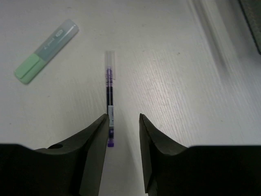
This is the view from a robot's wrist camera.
Q: Please determine how far apart the green-tipped marker at pixel (45, 51) and the thin dark pen at pixel (110, 101) are.
A: 122 mm
Q: From end to end, how long is the green-tipped marker at pixel (45, 51)?
A: 117 mm
Q: If I'm looking through this camera, how far away is the thin dark pen at pixel (110, 101)?
A: 233 mm
Q: Find the depth of the green-tipped marker at pixel (45, 51).
A: 233 mm
